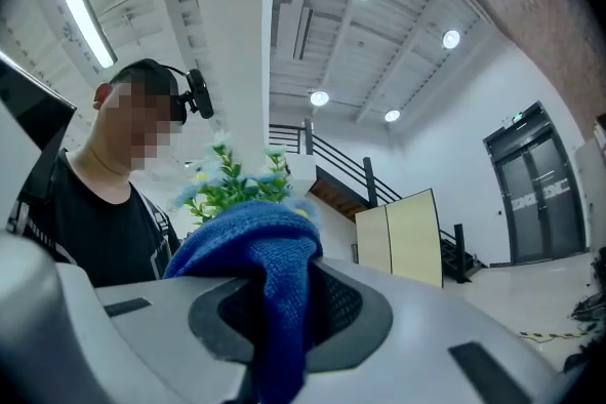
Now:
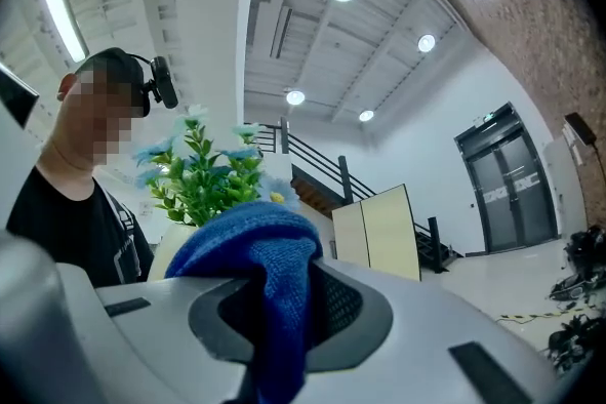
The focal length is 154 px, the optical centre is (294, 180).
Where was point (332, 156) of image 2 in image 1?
[357, 157]
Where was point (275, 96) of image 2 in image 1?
[299, 97]
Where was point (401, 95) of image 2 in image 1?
[428, 94]
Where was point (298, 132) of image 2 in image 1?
[323, 133]
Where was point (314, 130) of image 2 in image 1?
[338, 131]
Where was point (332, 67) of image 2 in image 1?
[356, 66]
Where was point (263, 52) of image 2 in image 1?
[286, 54]
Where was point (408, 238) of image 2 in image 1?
[433, 245]
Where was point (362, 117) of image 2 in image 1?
[388, 117]
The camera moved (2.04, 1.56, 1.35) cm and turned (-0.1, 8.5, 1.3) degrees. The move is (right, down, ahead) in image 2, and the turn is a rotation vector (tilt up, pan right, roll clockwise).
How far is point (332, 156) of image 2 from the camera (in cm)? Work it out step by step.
Same point in image 1: (357, 157)
Lens distortion: small
With the camera's turn undone = (357, 157) rotated by (0.1, -8.5, -1.3) degrees = (331, 157)
Shift in x = 331 − 332 = -1 px, too small to triangulate
Estimated depth ≈ 550.2 cm
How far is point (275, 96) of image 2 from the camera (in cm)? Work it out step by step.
Same point in image 1: (299, 97)
Lens distortion: too large to triangulate
Estimated depth ≈ 517.0 cm
